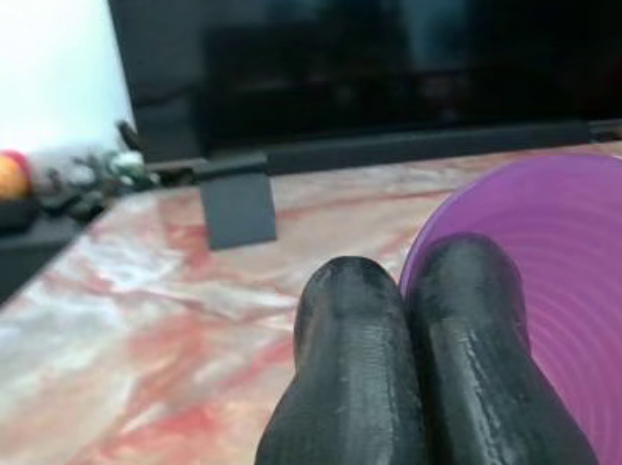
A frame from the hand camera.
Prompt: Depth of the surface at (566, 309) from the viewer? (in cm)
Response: roughly 13.8 centimeters

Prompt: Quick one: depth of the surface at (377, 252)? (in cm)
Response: roughly 56.0 centimeters

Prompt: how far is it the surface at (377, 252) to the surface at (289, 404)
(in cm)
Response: roughly 49.3 centimeters

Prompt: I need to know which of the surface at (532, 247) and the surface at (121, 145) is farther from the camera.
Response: the surface at (121, 145)

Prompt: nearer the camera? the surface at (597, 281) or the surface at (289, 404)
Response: the surface at (289, 404)

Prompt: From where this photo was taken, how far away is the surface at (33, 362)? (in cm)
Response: roughly 45.8 centimeters

